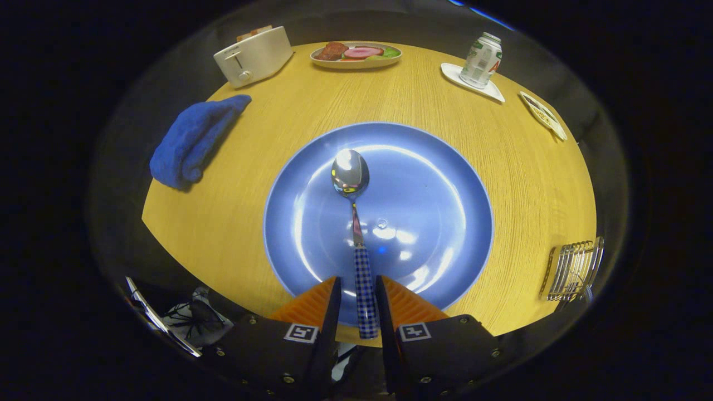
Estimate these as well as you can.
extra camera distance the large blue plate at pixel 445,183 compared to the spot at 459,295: 49 mm.
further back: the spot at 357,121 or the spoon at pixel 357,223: The spot at 357,121.
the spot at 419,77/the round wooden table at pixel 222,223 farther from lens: The spot at 419,77.
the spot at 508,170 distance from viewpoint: 178 mm.
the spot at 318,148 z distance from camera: 167 mm.
